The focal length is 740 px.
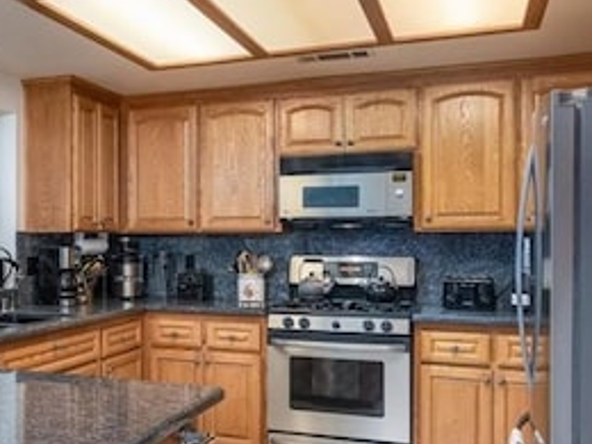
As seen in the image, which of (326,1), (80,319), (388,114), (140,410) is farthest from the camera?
(388,114)

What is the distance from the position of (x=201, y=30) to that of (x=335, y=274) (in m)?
1.94

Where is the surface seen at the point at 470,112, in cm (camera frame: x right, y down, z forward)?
(91, -59, 433)

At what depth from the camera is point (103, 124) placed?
14.8 ft

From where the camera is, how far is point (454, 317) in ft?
13.4

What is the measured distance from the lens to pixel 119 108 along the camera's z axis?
15.6 feet

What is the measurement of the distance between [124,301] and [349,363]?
1.47 meters

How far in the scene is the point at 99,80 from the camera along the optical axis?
4.27 m

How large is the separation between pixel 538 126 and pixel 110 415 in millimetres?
1735

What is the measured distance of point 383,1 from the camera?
3094mm

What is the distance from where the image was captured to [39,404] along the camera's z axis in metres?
1.67

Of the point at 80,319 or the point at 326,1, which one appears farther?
the point at 80,319

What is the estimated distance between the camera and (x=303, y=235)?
15.9ft

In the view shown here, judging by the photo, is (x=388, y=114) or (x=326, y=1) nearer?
(x=326, y=1)

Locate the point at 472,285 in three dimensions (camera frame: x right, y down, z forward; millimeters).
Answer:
(976, 373, 4505)

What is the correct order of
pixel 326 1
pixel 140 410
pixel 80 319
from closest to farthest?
1. pixel 140 410
2. pixel 326 1
3. pixel 80 319

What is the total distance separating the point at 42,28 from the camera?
10.4 feet

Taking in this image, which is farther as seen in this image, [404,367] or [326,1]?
[404,367]

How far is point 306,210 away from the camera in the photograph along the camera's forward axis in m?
4.48

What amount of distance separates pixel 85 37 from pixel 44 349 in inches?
58.3

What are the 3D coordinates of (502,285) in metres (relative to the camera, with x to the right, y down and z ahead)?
(1.15, 0.38, 4.58)

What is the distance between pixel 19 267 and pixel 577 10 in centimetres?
306

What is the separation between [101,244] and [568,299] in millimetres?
3074
